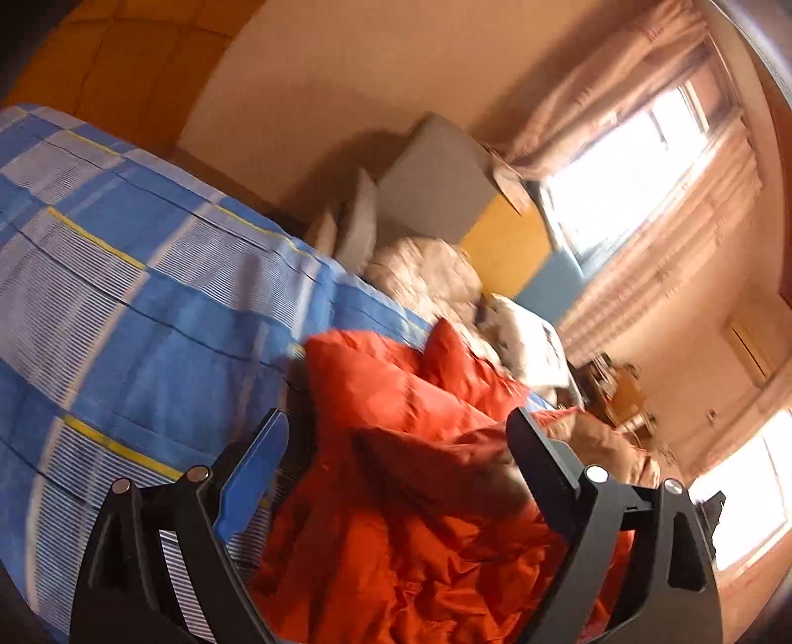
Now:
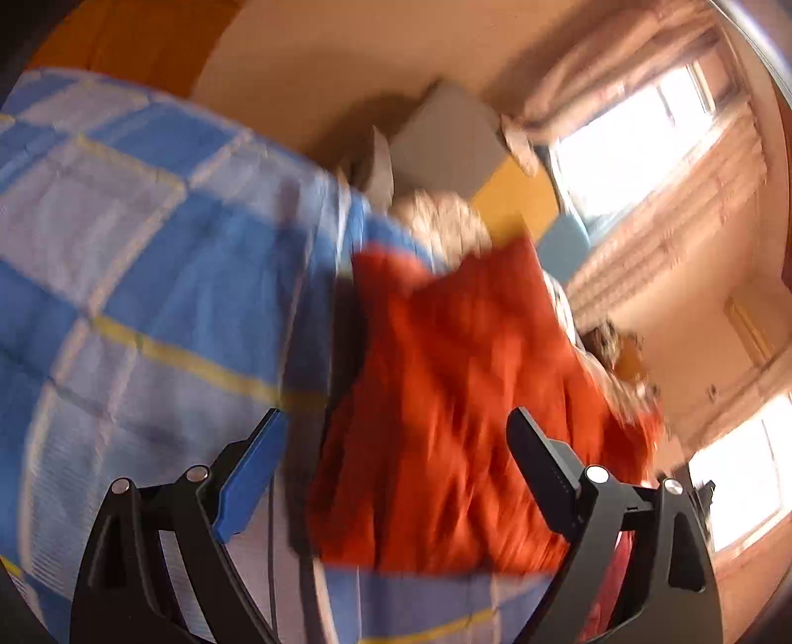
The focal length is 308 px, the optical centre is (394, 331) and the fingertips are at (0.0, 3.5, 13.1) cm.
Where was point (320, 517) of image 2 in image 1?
[264, 596]
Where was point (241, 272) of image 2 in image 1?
[197, 362]
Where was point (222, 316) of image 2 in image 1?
[178, 412]
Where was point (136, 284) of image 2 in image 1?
[102, 379]
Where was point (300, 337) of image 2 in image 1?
[250, 430]
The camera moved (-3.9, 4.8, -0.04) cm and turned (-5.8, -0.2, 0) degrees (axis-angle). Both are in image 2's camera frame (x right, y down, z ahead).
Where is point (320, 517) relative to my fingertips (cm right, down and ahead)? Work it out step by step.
Same point in image 1: (264, 596)
Lens distortion: too large to triangulate
Estimated depth ~ 13.6 cm
Right of the camera ~ -3.9 cm
Down from the camera ~ 9.7 cm
Offset = (right, down, depth) - fingertips = (-3.9, 9.7, 13.6) - (0.0, 3.5, 13.1) = (-3.9, 6.2, 0.5) cm
If I closed now, would that point be between the fingertips? no
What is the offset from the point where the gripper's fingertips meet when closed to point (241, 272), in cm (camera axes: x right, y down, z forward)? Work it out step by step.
Same point in image 1: (197, 362)
Lens distortion: too large to triangulate
Estimated depth ~ 19.9 cm
Right of the camera ~ -11.0 cm
Down from the camera ~ -4.3 cm
Offset = (right, down, depth) - fingertips = (-11.0, -4.3, 19.9) - (0.0, 3.5, 13.1) = (-11.0, -7.8, 6.8) cm
If I closed now, would that point be between the fingertips? no
